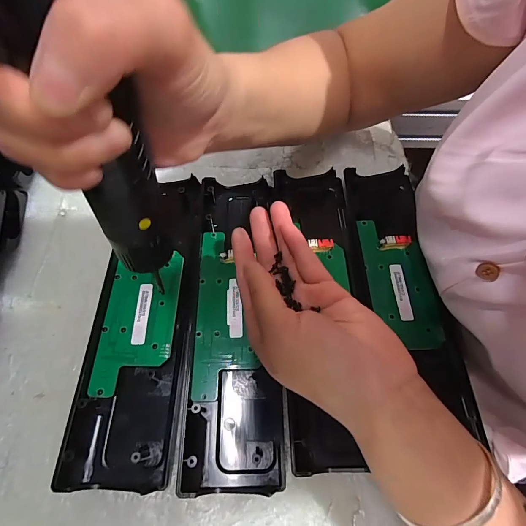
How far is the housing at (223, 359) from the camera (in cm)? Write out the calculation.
Edge pixels: (231, 186), (229, 492)
Physical size ≈ 24.5 cm
Size in pixels = sqrt((231 - 229)^2 + (492 - 186)^2) = 306 px
Focal length ≈ 330 px
Distance = focal length * physical size / size in pixels = 330 * 24.5 / 306 = 26.4 cm
